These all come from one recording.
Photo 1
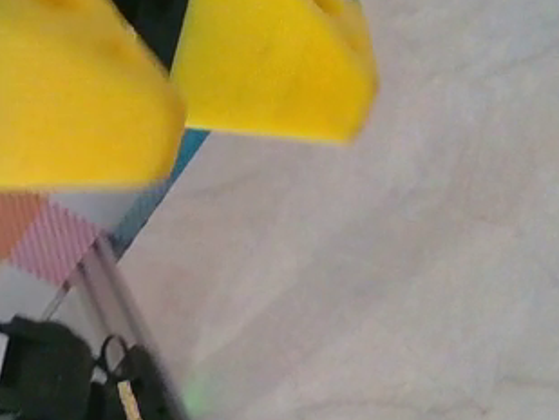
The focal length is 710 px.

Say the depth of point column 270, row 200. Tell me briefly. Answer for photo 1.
Somewhere near 581 mm.
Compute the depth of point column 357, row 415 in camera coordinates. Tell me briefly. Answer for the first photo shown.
Somewhere near 414 mm.
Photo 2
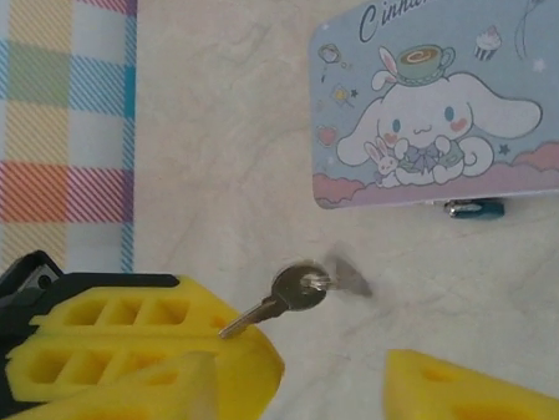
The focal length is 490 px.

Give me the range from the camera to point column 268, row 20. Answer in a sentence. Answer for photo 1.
Its depth is about 164 mm.
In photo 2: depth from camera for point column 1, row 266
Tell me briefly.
694 mm.
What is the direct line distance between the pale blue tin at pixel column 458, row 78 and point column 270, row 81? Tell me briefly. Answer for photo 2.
About 268 mm.
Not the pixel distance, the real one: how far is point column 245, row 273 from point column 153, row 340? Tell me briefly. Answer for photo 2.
approx 401 mm
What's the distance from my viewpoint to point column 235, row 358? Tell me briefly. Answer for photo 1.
Close to 514 mm.
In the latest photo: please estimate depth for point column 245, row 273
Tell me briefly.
Looks like 522 mm.
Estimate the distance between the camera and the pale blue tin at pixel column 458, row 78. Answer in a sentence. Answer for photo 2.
The pale blue tin at pixel column 458, row 78 sits about 254 mm away.
